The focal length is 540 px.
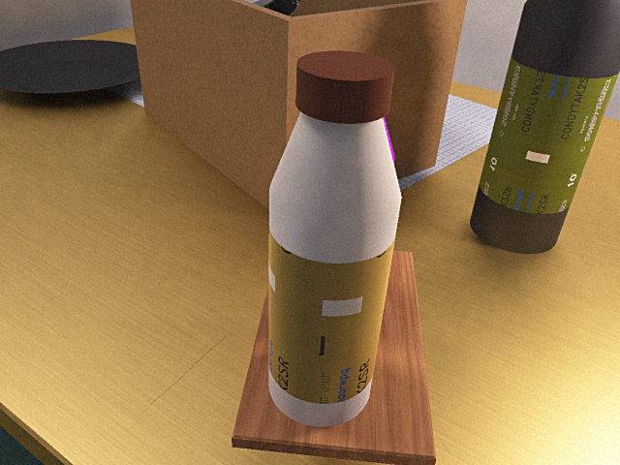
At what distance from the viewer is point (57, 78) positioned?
2.443 ft

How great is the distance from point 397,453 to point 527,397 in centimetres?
14.6

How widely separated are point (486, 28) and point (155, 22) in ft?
2.248

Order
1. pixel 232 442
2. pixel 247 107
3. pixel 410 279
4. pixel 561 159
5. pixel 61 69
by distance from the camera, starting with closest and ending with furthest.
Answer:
pixel 232 442 → pixel 410 279 → pixel 561 159 → pixel 247 107 → pixel 61 69

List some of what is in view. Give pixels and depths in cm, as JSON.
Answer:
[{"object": "plate", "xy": [68, 67], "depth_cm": 78.8}]

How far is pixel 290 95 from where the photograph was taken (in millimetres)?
415

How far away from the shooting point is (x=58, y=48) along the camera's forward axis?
0.826 m

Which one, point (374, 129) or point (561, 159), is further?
point (561, 159)

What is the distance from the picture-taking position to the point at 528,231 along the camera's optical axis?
0.441 metres

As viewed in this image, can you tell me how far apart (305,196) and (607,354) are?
11.51 inches

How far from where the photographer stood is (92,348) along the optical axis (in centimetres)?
34.5

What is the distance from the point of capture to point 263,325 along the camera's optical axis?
275mm

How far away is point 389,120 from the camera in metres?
0.501

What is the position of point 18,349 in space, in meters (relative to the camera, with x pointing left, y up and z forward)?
(0.185, -0.074, 0.341)

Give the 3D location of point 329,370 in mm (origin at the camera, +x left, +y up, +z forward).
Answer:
(-8, -53, 207)

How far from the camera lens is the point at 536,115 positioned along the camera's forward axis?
39.3cm

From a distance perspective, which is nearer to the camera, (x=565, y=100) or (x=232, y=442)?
(x=232, y=442)

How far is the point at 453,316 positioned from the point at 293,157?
0.253 metres
